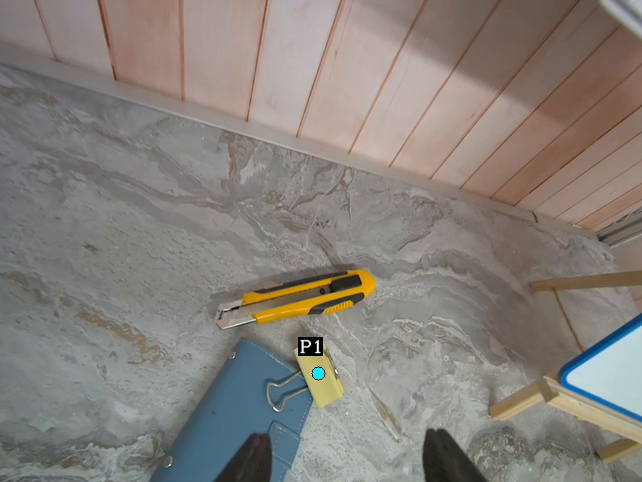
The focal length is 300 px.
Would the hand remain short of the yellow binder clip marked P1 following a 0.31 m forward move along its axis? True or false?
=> false
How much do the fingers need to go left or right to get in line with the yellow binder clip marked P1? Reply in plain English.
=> The horizontal offset in the image from the tool tip to the yellow binder clip marked P1 is 0.024 m to the left.
